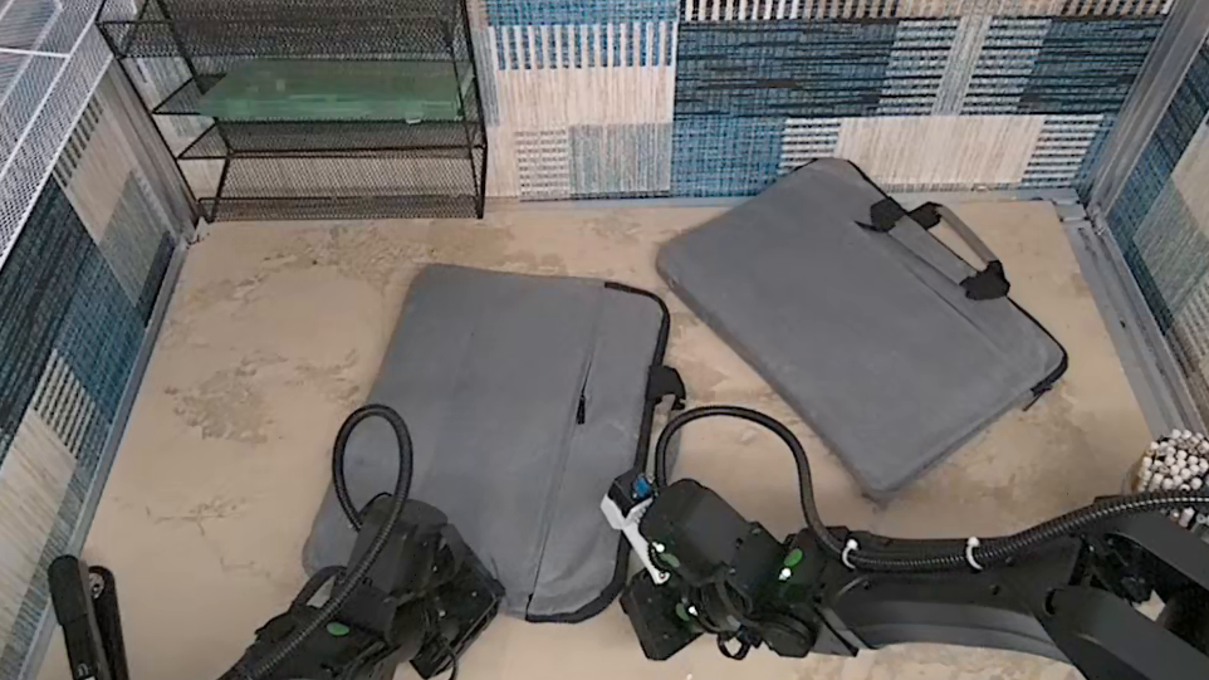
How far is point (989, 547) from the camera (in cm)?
55.5
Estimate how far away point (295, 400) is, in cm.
106.1
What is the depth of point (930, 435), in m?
0.986
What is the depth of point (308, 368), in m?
1.079
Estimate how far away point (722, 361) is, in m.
1.076
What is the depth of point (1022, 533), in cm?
52.9
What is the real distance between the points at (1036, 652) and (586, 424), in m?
0.532
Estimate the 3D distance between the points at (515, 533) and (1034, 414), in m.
0.572
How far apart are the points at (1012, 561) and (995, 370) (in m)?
0.537
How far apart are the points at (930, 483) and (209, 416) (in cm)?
77.5
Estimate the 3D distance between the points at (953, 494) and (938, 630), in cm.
43.2
